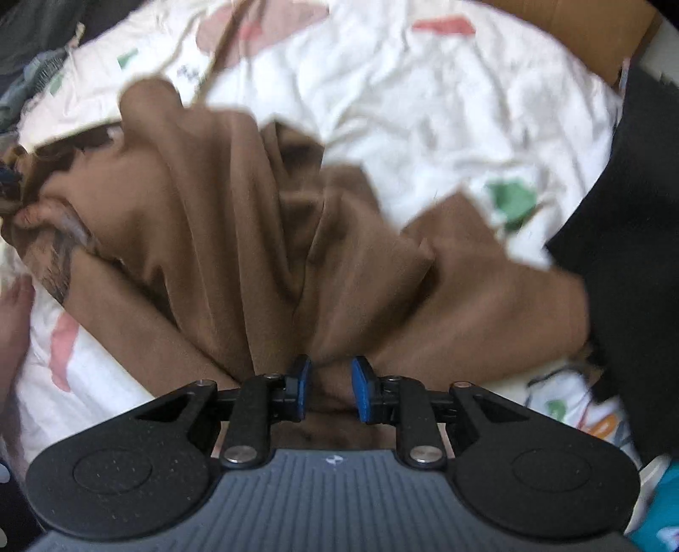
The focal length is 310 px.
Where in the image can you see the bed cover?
[424,106]

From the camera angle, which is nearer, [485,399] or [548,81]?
[485,399]

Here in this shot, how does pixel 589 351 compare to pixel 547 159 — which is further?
pixel 547 159

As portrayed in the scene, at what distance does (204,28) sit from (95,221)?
33.5cm

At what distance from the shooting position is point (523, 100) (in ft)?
0.721

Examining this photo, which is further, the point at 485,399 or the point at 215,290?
the point at 215,290

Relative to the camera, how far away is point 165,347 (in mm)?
157

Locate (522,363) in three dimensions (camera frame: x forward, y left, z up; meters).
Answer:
(0.154, -0.104, -0.042)

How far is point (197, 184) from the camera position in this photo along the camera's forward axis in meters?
0.152

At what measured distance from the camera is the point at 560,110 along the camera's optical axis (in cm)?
21.2

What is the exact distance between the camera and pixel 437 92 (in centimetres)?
23.0

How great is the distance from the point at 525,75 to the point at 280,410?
0.352m

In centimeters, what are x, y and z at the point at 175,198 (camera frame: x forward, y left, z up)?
(15.1, 8.6, 4.8)

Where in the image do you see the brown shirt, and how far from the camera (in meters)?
[221,212], 0.157 meters

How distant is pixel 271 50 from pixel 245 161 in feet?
0.673

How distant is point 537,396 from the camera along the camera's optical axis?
0.562 feet

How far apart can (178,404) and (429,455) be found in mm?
65

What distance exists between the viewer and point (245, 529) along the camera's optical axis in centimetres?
3.7

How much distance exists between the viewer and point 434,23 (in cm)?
25.3
